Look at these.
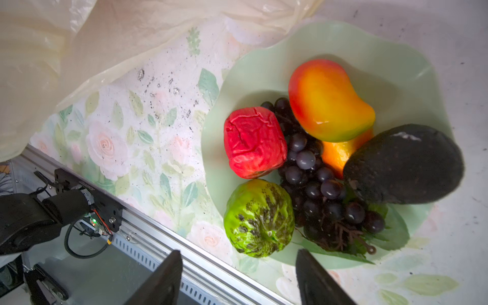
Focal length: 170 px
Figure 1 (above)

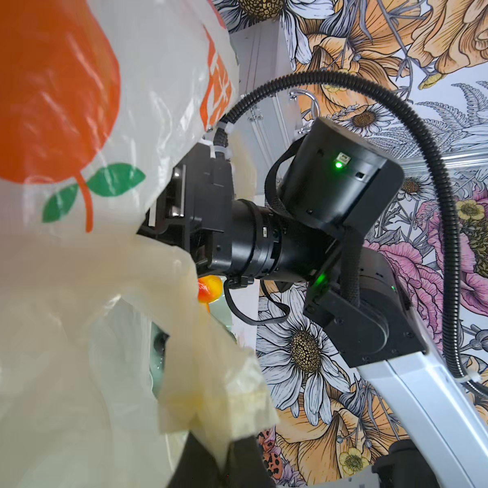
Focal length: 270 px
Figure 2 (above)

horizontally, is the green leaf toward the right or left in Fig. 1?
right

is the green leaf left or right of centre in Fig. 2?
left

